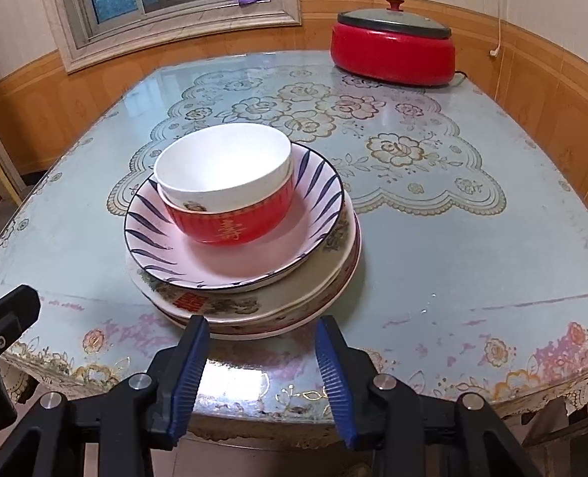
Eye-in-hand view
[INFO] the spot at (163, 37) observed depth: 123.8 centimeters.
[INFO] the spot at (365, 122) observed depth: 47.7 centimeters.
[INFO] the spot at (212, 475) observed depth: 74.5 centimeters.
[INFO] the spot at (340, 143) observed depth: 43.2 centimeters.
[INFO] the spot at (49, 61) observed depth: 120.9 centimeters.
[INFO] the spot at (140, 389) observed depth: 6.9 centimeters.
